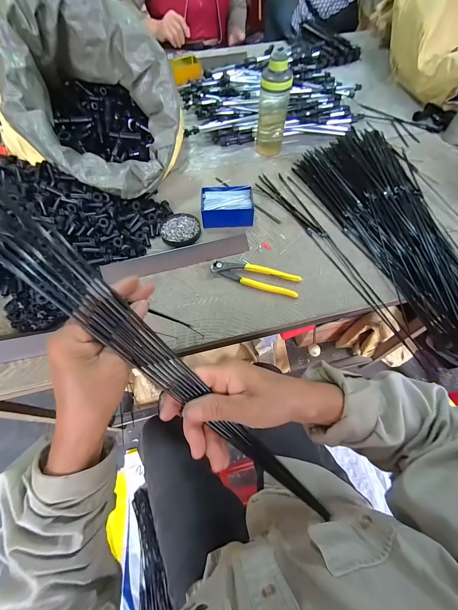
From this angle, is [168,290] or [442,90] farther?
[442,90]

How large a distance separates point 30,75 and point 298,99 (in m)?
0.622

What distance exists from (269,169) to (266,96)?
6.11 inches

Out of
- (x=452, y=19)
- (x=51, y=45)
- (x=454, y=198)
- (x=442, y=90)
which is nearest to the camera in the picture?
(x=51, y=45)

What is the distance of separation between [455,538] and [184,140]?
2.969 feet

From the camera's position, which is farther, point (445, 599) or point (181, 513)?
point (181, 513)

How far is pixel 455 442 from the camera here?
0.795 feet

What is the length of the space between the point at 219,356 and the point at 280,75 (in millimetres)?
956

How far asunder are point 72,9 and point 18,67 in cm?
13.9

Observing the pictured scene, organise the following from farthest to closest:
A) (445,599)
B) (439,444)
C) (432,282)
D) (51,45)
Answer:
(51,45)
(432,282)
(439,444)
(445,599)

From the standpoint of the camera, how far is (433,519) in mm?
217

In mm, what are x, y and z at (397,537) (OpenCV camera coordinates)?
(145, 200, 218)

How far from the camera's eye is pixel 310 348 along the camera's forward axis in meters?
0.899

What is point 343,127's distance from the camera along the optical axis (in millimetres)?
752

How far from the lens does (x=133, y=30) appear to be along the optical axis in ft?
1.518

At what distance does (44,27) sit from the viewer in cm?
46.0

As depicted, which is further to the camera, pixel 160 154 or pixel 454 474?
pixel 160 154

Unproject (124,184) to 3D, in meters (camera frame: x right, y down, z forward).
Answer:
(-0.211, -0.243, 0.514)

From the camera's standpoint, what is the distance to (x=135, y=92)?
53.9cm

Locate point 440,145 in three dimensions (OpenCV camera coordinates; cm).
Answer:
(60.2, -45.4, 72.4)

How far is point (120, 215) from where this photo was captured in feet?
1.779

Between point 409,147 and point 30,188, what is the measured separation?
0.957 meters

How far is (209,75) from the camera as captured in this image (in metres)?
0.713
